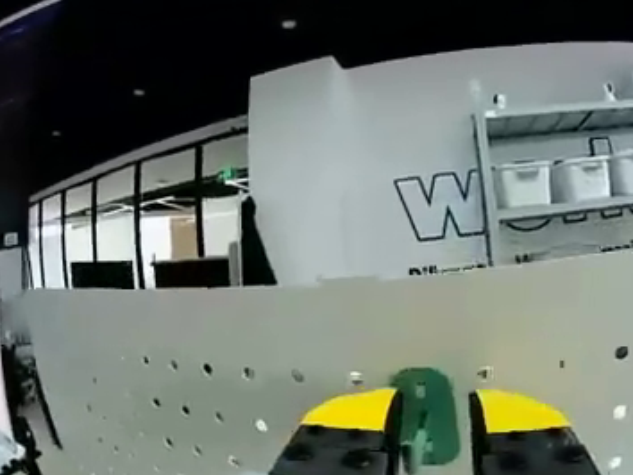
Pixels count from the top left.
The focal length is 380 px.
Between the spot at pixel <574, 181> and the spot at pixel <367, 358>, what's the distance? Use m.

Best guess: 2.1 metres.

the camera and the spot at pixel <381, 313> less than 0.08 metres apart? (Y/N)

N

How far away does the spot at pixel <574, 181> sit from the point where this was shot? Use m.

About 1.7 metres.

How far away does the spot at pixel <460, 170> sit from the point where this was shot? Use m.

It's 2.4 metres away.

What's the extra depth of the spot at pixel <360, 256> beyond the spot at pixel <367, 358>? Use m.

Something like 2.5 metres.

